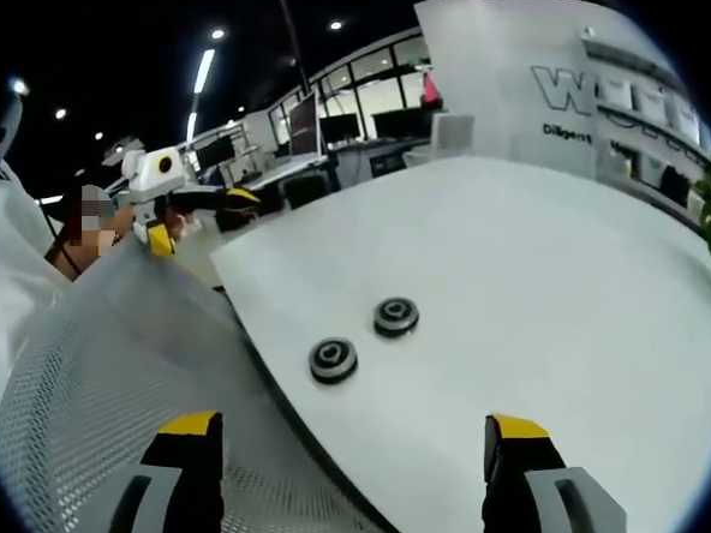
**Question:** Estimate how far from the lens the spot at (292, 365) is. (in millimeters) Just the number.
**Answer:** 226

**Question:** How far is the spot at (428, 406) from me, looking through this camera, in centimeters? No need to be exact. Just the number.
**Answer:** 16

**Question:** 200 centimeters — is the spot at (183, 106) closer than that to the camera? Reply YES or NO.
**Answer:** NO

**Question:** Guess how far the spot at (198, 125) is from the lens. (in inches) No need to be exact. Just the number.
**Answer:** 152

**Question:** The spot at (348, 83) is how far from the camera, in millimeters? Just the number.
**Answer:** 3408

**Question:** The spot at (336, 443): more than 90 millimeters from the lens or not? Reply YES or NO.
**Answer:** YES

